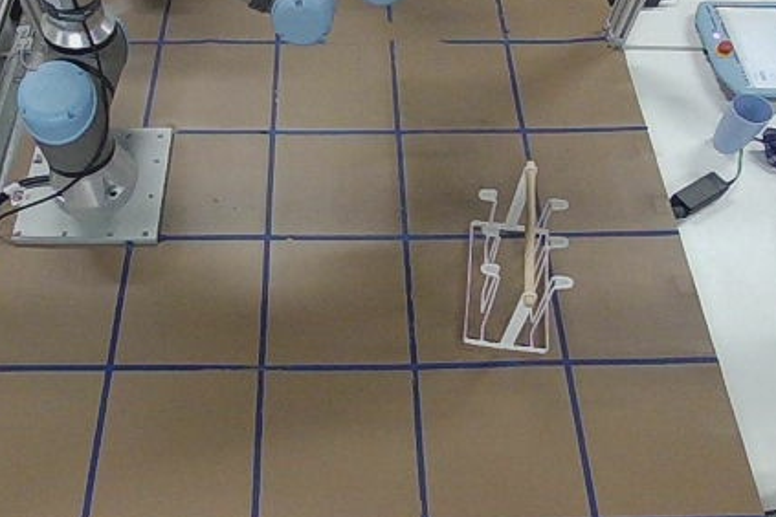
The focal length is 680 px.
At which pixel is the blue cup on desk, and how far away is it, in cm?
(745, 116), 130.6 cm
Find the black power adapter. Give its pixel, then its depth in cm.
(707, 189), 129.3 cm
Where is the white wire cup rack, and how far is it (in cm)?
(507, 259), 115.2 cm
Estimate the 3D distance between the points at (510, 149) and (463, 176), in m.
0.115
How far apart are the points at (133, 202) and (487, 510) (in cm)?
77.5
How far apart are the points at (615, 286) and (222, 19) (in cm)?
95.9
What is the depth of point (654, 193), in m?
1.221
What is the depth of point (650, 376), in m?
1.048
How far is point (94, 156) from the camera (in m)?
1.104
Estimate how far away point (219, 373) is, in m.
1.056
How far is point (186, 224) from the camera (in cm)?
119.4
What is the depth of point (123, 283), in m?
1.137
